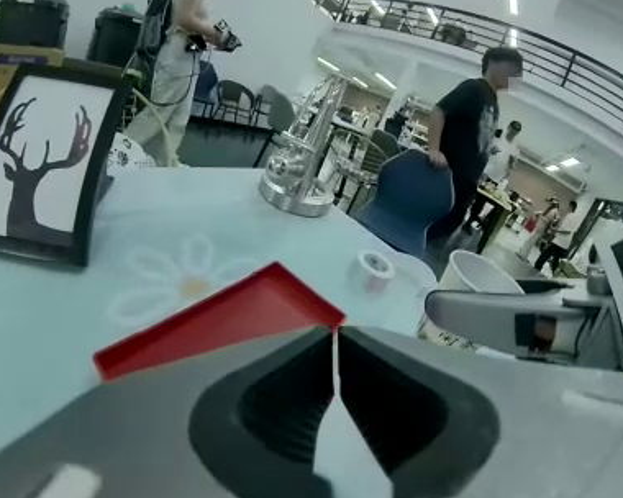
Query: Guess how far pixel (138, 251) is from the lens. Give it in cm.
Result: I'd estimate 23.8 centimetres.
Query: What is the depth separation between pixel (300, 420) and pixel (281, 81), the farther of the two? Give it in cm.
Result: 284.9 centimetres behind.
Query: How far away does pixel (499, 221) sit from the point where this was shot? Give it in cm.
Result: The depth is 190.5 centimetres.
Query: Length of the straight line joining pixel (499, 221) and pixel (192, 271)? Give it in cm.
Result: Close to 248.4 centimetres.
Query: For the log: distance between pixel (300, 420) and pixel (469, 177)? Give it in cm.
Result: I get 147.5 centimetres.
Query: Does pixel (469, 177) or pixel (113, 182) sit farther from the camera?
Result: The more distant is pixel (469, 177).
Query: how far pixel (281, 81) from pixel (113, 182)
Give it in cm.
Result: roughly 345.8 centimetres
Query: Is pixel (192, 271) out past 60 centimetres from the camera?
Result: No.
